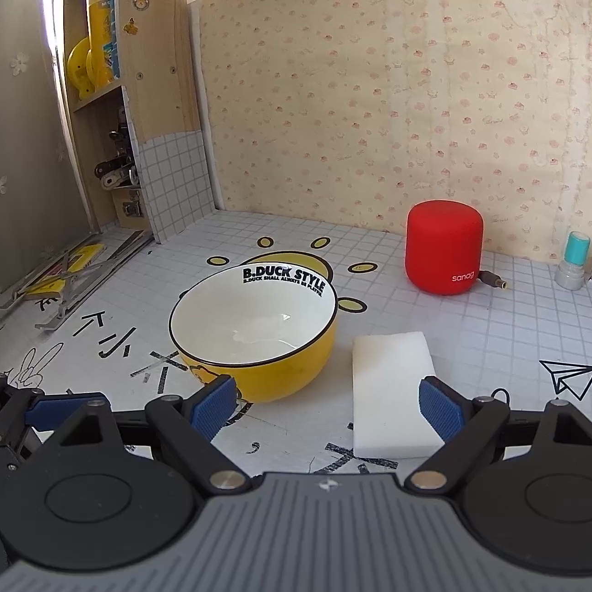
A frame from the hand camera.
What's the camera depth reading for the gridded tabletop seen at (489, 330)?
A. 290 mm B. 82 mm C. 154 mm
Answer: A.
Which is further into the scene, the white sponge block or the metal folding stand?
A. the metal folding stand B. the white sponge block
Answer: A.
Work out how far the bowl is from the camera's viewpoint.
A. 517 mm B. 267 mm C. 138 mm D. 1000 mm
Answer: B.
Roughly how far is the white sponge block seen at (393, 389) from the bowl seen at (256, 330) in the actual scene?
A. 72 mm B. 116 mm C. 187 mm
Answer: B.
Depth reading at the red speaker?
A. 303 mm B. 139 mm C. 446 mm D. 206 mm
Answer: A.
